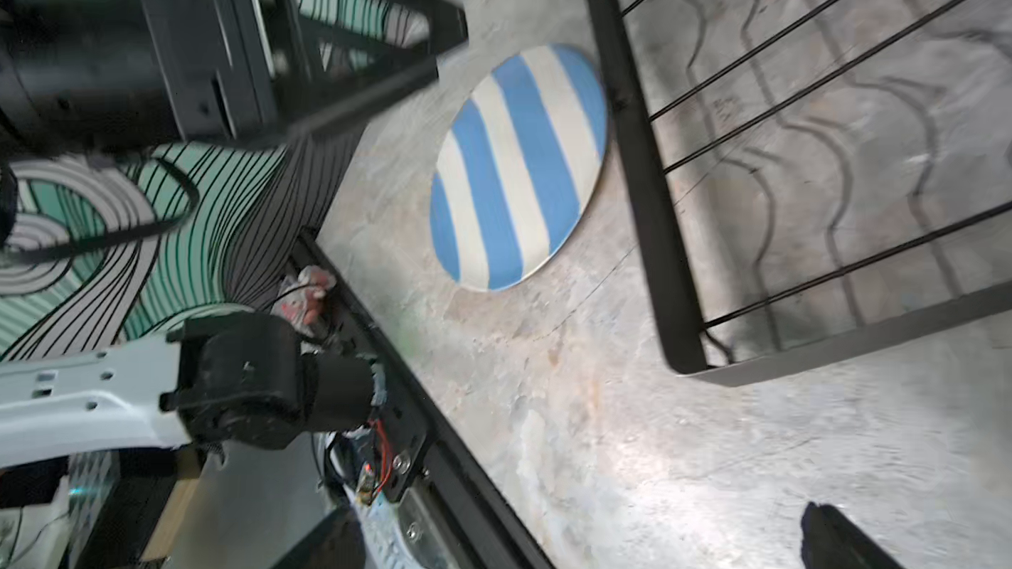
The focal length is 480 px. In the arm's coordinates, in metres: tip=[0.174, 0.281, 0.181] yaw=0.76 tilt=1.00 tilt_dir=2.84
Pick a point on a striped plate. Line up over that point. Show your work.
Striped plate: at (519, 162)
Spot straight below the gripper: (800, 484)
Offset right in the image ≈ -0.183 m
Offset up in the image ≈ 0.227 m
Image right, in the arm's axes = (cos(yaw), sin(yaw)) = (cos(0.76), sin(0.76)) = (0.725, 0.689)
Image up, in the arm's axes = (-sin(yaw), cos(yaw)) = (-0.689, 0.725)
Move = offset right × image right + offset up × image up = -0.183 × (0.725, 0.689) + 0.227 × (-0.689, 0.725) = (-0.289, 0.038) m
Target = tip + move = (0.174, 0.281) + (-0.289, 0.038) = (-0.115, 0.319) m
Distance to move = √((-0.289)² + 0.038²) = 0.291 m
Lined up already (within 0.02 m)? 0.291 ≥ 0.02, so no
